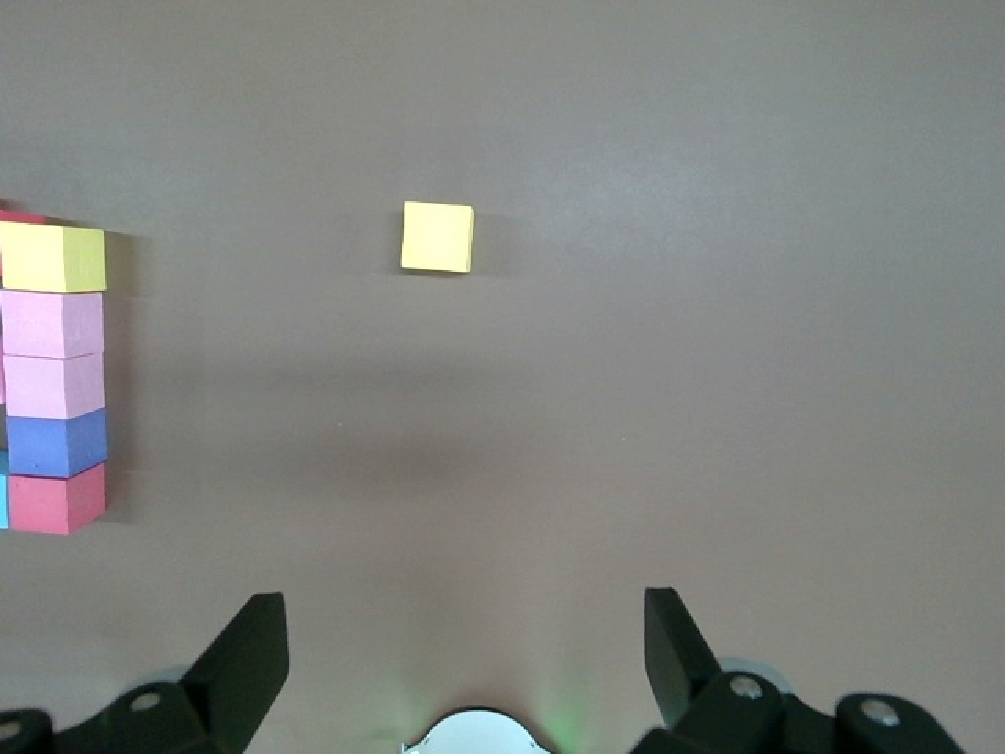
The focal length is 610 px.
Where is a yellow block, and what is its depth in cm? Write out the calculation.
Pixel: (437, 228)
Opposite edges: (403, 234), (471, 239)
Size in pixels = √((471 − 403)² + (239 − 234)²) = 68 px
Actual size ≈ 6.2 cm
Distance = focal length × actual size / size in pixels = 610 × 6.2 / 68 = 55.6 cm
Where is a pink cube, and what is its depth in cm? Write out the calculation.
Pixel: (54, 325)
Opposite edges: (51, 292), (51, 357)
Size in pixels = 357 − 292 = 65 px
Actual size ≈ 6.2 cm
Distance = focal length × actual size / size in pixels = 610 × 6.2 / 65 = 58.2 cm
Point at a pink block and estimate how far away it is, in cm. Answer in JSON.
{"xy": [51, 506], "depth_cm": 61.2}
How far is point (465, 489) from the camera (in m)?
0.67
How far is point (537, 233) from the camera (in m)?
0.62
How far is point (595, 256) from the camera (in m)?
0.62
